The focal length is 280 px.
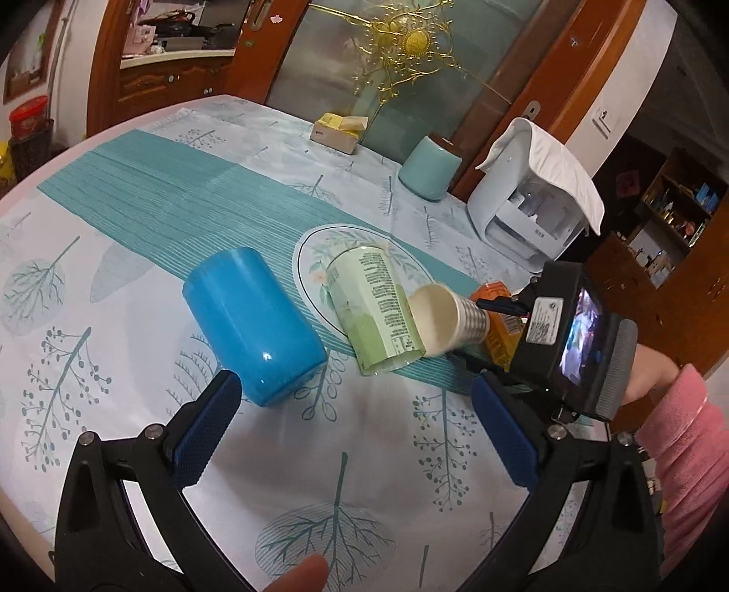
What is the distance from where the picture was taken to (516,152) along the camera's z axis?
23.75 inches

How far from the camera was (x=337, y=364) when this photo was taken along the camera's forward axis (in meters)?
0.292

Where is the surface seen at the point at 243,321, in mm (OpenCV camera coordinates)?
(-87, 26, 202)

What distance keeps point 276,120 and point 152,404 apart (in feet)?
2.605

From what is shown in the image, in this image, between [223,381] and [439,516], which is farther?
[439,516]

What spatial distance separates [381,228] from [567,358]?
40.4cm

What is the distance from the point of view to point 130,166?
330 millimetres

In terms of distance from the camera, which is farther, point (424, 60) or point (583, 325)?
point (424, 60)

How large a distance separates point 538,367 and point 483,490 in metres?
0.201

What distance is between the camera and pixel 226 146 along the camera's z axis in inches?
19.23

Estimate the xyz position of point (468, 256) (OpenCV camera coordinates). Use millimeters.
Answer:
(258, -73, 616)

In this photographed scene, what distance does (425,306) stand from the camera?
0.341 m

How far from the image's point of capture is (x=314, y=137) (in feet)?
2.218

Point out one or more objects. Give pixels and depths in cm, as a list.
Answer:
- blue cup (253, 324): 20.3 cm
- green cup (374, 310): 27.3 cm
- tree-print cloth (136, 283): 23.3 cm
- yellow box (337, 129): 66.4 cm
- teal mug (429, 167): 67.3 cm

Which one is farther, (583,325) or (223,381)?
(583,325)

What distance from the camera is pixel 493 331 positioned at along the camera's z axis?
1.270 feet

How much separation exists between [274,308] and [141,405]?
15.2 centimetres

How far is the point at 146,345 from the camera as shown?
20.4 centimetres
